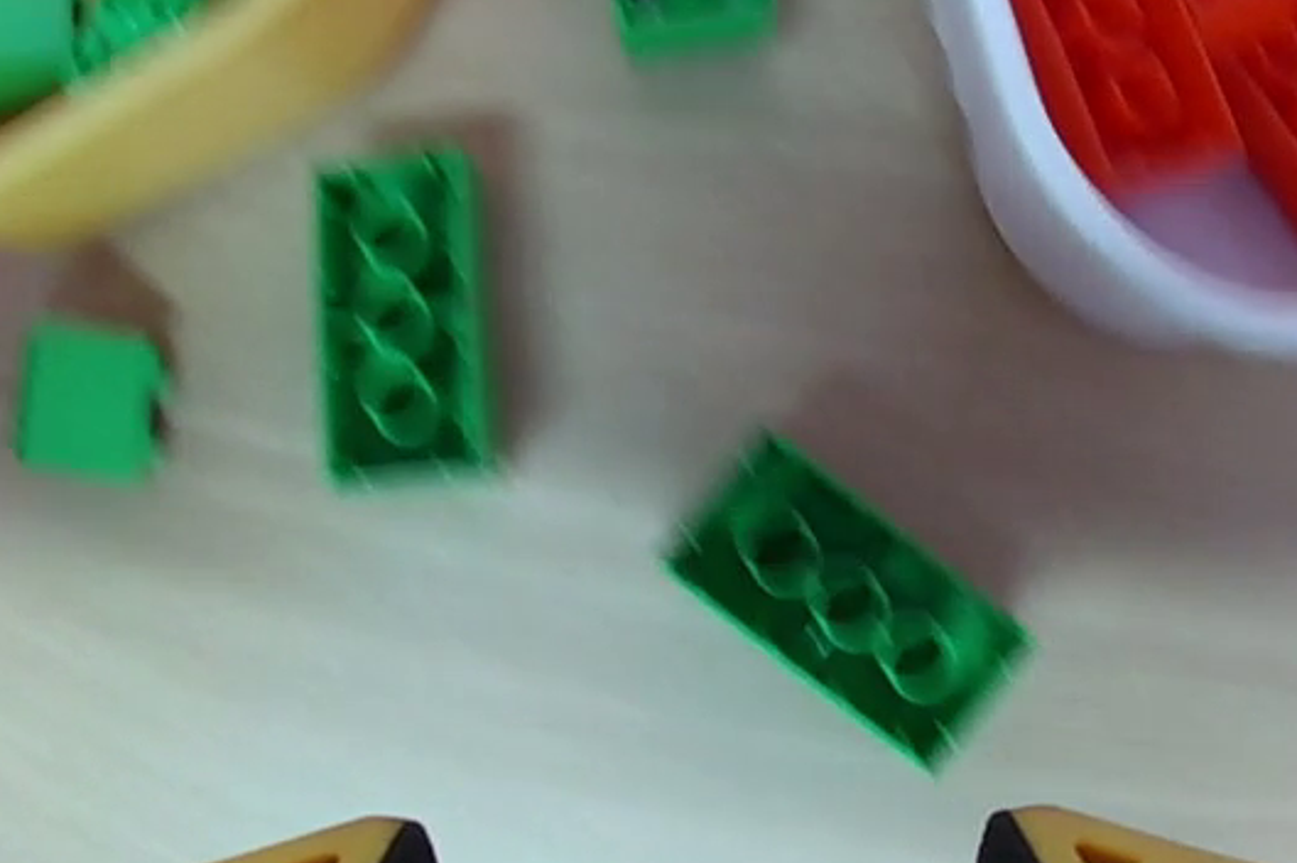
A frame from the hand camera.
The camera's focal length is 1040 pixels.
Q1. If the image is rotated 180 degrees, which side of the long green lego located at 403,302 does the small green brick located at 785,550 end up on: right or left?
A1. left

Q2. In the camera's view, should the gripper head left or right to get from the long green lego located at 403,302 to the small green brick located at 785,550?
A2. right

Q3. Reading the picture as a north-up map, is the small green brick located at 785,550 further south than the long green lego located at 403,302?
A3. yes

